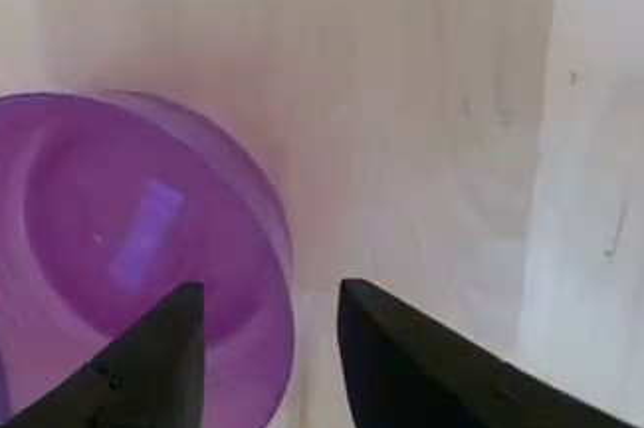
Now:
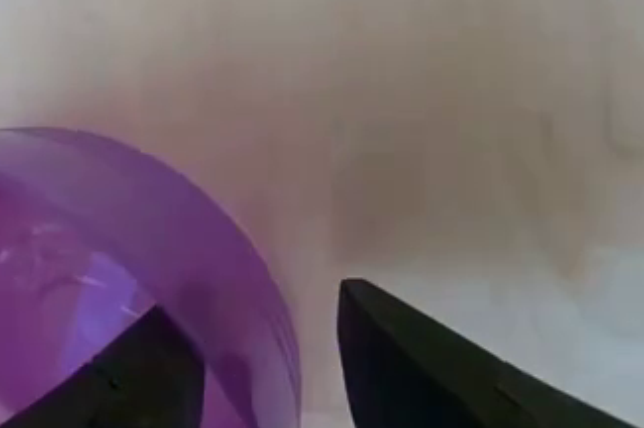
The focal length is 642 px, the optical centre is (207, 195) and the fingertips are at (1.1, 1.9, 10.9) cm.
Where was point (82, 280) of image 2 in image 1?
[140, 205]
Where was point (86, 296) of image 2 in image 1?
[141, 217]
